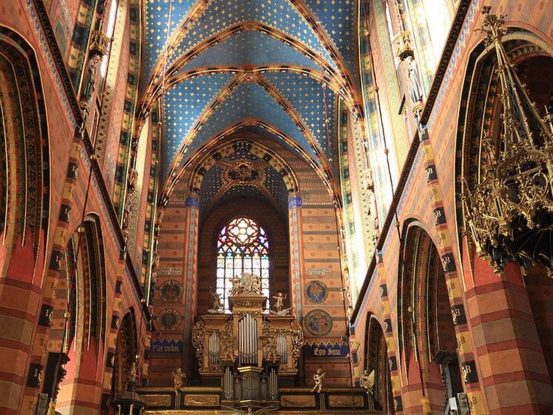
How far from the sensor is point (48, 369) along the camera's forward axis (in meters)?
10.4

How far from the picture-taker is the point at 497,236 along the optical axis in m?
6.93

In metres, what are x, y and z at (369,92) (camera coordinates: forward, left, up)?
(17.49, -2.61, 3.24)

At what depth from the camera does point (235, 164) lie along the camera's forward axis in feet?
83.3

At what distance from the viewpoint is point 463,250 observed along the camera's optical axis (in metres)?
9.97

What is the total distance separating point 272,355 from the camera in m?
19.3

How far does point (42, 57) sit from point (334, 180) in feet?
47.8

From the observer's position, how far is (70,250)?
12490 millimetres

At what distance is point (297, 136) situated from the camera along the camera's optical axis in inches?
930

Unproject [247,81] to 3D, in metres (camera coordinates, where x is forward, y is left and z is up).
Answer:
(22.02, 1.03, 4.49)

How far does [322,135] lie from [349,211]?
312cm

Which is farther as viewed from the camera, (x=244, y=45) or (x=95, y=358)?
(x=244, y=45)

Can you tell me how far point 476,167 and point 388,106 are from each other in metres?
5.76

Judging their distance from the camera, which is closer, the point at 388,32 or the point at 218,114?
the point at 388,32

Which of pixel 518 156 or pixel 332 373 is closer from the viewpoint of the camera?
pixel 518 156

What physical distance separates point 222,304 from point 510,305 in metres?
15.2

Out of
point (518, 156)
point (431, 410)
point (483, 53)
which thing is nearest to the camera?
point (518, 156)

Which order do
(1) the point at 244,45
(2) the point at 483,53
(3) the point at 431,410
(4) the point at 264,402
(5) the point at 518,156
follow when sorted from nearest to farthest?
(5) the point at 518,156, (2) the point at 483,53, (3) the point at 431,410, (4) the point at 264,402, (1) the point at 244,45

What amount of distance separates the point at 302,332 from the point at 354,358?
6.12 feet

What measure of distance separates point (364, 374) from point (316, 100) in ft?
31.6

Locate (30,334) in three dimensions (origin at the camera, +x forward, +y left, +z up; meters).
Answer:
(9.15, 3.73, -1.93)

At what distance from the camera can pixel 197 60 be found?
2020 centimetres

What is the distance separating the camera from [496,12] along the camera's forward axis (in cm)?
875
